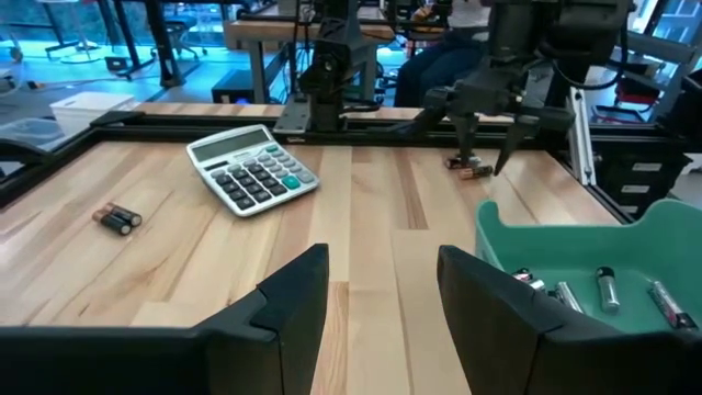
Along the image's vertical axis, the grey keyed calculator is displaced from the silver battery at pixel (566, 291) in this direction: up.
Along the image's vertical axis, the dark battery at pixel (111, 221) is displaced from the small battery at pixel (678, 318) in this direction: up.
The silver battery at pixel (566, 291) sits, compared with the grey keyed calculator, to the right in the photo.
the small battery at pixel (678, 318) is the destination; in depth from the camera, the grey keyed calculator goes closer
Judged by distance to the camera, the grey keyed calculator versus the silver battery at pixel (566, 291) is farther.
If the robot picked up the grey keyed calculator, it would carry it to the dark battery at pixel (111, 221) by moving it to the left in the frame.
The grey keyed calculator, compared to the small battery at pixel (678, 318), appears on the left side in the image.
